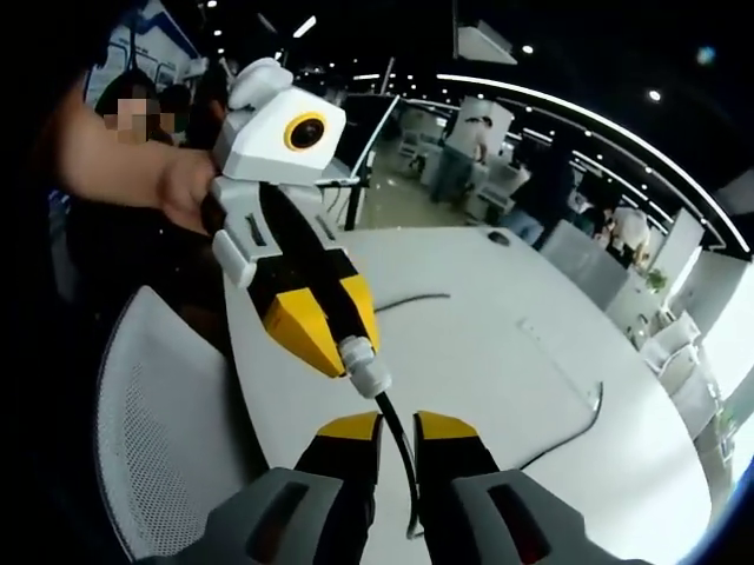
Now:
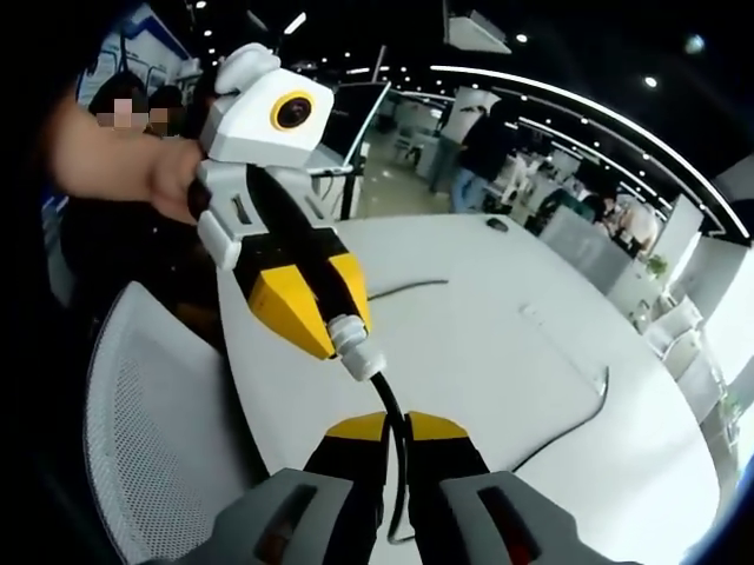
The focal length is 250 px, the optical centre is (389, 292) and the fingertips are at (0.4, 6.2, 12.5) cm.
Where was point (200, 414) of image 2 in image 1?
[206, 415]
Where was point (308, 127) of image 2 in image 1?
[320, 148]
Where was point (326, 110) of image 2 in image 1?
[339, 130]
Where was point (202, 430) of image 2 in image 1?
[207, 430]
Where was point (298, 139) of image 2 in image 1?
[310, 159]
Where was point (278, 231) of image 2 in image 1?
[291, 252]
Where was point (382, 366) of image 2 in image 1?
[388, 385]
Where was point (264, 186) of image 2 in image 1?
[277, 205]
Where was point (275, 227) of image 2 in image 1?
[288, 249]
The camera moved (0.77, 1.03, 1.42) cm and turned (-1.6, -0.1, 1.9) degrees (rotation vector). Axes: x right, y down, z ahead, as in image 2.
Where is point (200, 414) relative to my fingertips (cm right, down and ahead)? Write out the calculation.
Match in image 1: (206, 415)
Lens distortion: too large to triangulate
Estimated depth ≈ 21.1 cm
Right of the camera ≈ -23.0 cm
Down from the camera ≈ 15.0 cm
Offset = (right, down, depth) − fingertips = (-23.0, 15.0, 21.1) − (0.4, 6.2, 12.5) = (-23.4, 8.8, 8.6) cm
Between the fingers? no
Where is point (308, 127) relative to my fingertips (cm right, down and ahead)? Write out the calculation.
Match in image 1: (320, 148)
Lens distortion: too large to triangulate
Estimated depth ≈ 13.3 cm
Right of the camera ≈ -5.4 cm
Down from the camera ≈ -10.9 cm
Offset = (right, down, depth) − fingertips = (-5.4, -10.9, 13.3) − (0.4, 6.2, 12.5) = (-5.8, -17.1, 0.8) cm
Between the fingers? no
